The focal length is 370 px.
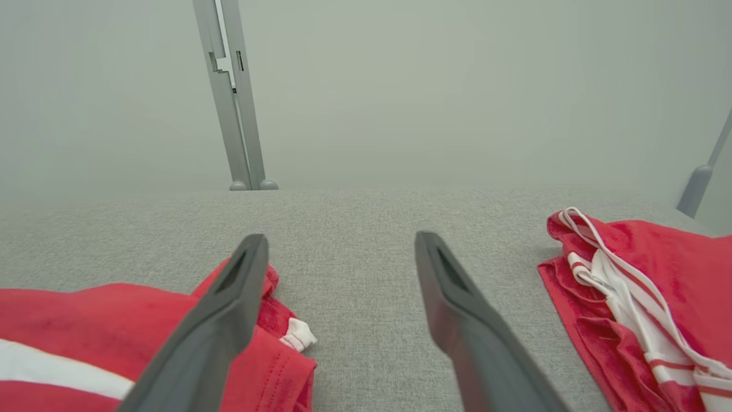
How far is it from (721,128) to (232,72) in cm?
97.0

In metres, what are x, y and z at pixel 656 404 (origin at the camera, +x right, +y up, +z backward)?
(0.146, -0.100, -0.194)

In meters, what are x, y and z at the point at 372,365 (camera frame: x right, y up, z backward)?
(0.004, -0.097, -0.227)

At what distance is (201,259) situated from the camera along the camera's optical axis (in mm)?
315

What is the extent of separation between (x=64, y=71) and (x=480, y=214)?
79.7cm

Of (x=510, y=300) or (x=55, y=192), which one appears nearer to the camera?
(x=510, y=300)

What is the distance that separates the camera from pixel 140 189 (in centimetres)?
77.5

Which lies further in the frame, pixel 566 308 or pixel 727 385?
pixel 566 308

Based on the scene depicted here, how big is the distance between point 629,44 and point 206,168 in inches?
33.16

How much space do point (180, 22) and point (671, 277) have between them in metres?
0.75

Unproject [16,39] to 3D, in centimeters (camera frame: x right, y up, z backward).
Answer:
(-66.3, 32.0, -62.2)

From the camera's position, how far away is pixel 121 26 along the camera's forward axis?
2.062ft

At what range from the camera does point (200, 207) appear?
414mm

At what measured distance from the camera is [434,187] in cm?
45.9

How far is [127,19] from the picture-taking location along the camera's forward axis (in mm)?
625

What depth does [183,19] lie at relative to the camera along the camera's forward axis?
0.63 metres

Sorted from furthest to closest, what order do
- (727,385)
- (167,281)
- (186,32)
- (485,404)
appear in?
(186,32)
(167,281)
(727,385)
(485,404)

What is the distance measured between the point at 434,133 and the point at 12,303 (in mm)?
695

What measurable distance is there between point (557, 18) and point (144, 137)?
812 mm

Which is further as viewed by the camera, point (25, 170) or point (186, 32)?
point (25, 170)

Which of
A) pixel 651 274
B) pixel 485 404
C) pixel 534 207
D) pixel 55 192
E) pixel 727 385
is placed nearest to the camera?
pixel 485 404

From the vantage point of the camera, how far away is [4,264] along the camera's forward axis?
312mm

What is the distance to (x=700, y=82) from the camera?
74.4cm
